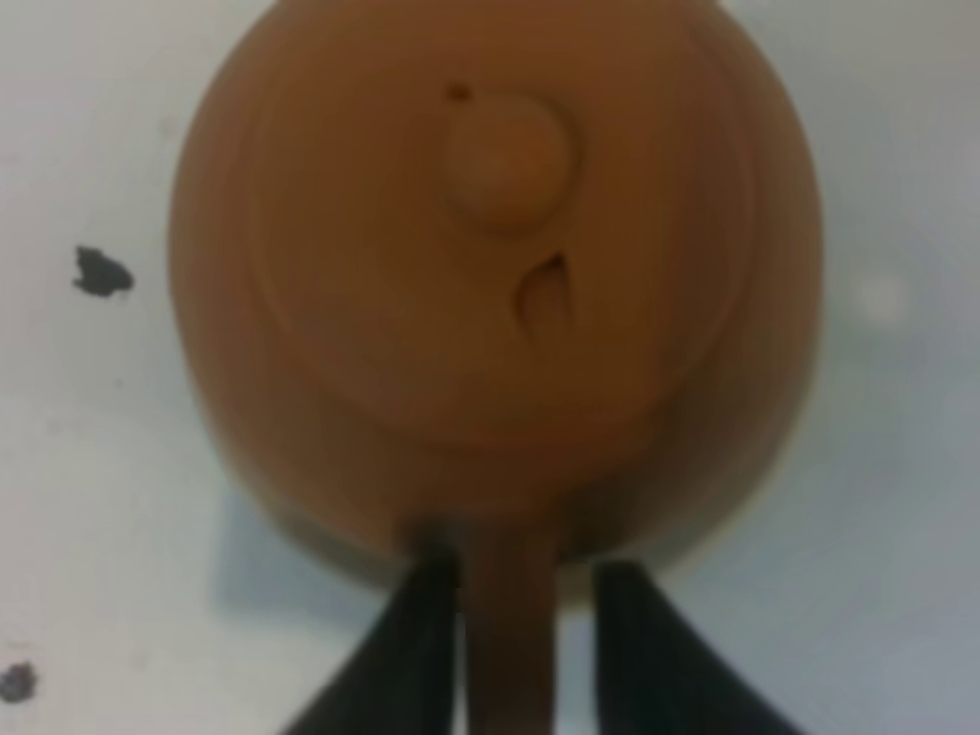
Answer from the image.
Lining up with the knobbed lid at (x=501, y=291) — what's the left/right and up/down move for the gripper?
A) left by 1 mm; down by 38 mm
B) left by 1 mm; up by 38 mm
B) left by 1 mm; up by 38 mm
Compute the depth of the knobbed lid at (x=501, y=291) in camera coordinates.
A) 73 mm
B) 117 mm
B) 117 mm
